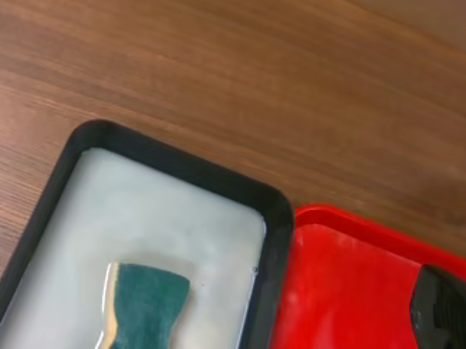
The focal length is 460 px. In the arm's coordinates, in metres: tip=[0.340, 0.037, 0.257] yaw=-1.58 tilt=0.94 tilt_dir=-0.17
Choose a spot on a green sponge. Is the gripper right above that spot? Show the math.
Green sponge: pixel (145, 290)
Where the gripper would land: (97, 340)
Gap right in the image ≈ 0.030 m
Gap up in the image ≈ 0.032 m
Image right, in the arm's axes = (cos(yaw), sin(yaw)) = (cos(-1.58), sin(-1.58)) = (-0.009, -1.000)
Image up, in the arm's axes = (-sin(yaw), cos(yaw)) = (1.000, -0.009)
Move = gap right * image right + gap up * image up = 0.030 * (-0.009, -1.000) + 0.032 * (1.000, -0.009) = (0.032, -0.030) m
Goal = tip + move = (0.340, 0.037) + (0.032, -0.030) = (0.372, 0.007) m
Distance to move = sqrt(0.032^2 + (-0.030)^2) = 0.044 m
Lined up (within 0.02 m)? 0.044 >= 0.02, so no
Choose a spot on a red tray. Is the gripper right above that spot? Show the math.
Red tray: pixel (344, 341)
Where the gripper would land: (97, 340)
Gap right in the image ≈ 0.197 m
Gap up in the image ≈ 0.002 m
Image right, in the arm's axes = (cos(yaw), sin(yaw)) = (cos(-1.58), sin(-1.58)) = (-0.009, -1.000)
Image up, in the arm's axes = (-sin(yaw), cos(yaw)) = (1.000, -0.009)
Move = gap right * image right + gap up * image up = 0.197 * (-0.009, -1.000) + 0.002 * (1.000, -0.009) = (0.000, -0.197) m
Goal = tip + move = (0.340, 0.037) + (0.000, -0.197) = (0.340, -0.160) m
Distance to move = sqrt(0.000^2 + (-0.197)^2) = 0.197 m
Lined up (within 0.02 m)? 0.197 >= 0.02, so no
